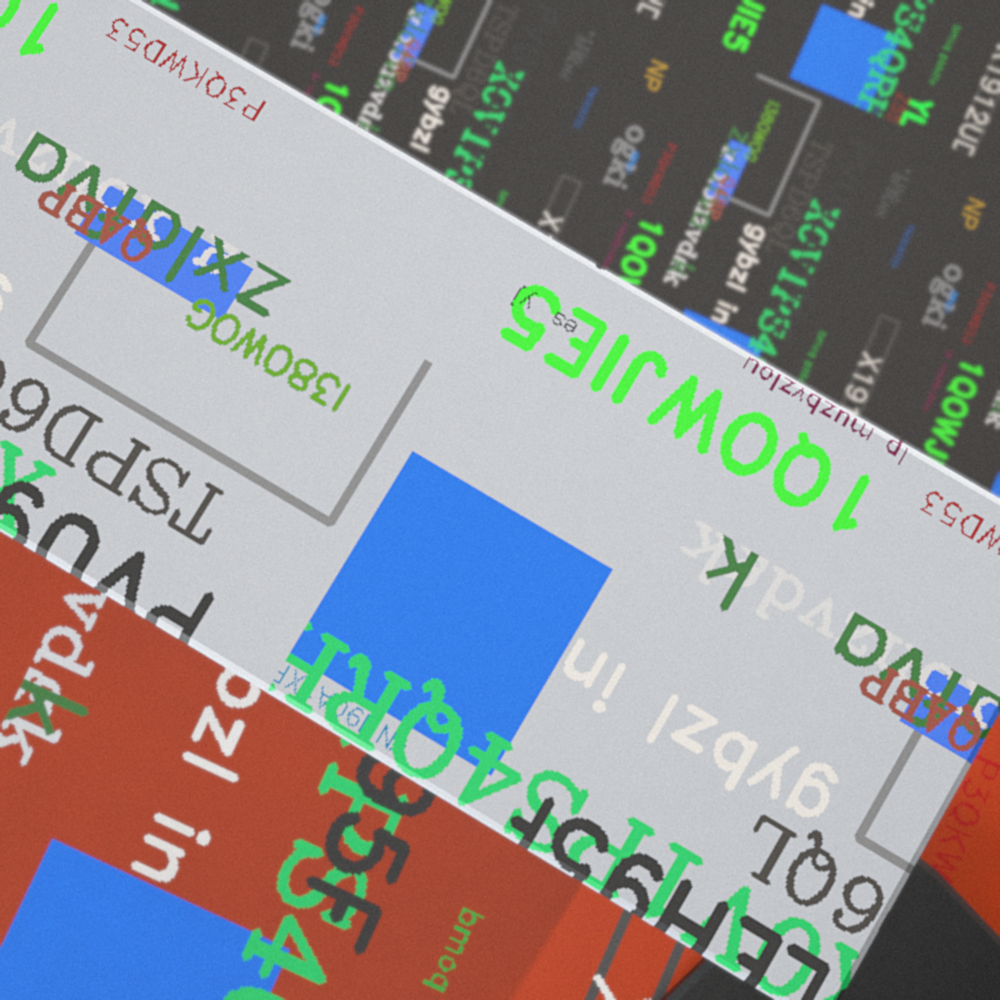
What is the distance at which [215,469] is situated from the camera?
181mm

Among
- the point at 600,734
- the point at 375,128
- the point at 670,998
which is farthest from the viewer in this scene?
the point at 375,128

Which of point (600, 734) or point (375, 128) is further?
point (375, 128)

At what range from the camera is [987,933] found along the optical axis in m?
0.465

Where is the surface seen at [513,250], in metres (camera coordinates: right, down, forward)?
(0.001, -0.026, 0.184)

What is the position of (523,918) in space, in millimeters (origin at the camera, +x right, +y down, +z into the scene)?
(6, 114, 475)

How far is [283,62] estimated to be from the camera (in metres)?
1.222

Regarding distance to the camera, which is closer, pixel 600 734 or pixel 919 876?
pixel 600 734

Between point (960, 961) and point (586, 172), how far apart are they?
2.718 feet

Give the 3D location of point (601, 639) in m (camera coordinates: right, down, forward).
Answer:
(0.010, 0.014, 0.179)

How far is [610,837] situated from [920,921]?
316 mm

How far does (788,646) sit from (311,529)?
1.98 inches

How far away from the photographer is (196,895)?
476 millimetres

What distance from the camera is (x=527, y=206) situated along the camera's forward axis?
3.970ft

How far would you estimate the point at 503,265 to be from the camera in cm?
18.3

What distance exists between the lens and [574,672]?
0.178 meters

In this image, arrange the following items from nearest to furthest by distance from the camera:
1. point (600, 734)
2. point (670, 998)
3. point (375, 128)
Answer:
point (600, 734) < point (670, 998) < point (375, 128)

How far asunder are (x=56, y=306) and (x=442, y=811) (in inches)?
12.42

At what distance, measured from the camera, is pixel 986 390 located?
1195 millimetres

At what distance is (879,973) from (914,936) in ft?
0.044

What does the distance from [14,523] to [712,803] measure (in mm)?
77

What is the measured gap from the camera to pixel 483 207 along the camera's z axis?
7.25 inches

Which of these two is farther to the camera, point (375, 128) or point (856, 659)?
point (375, 128)
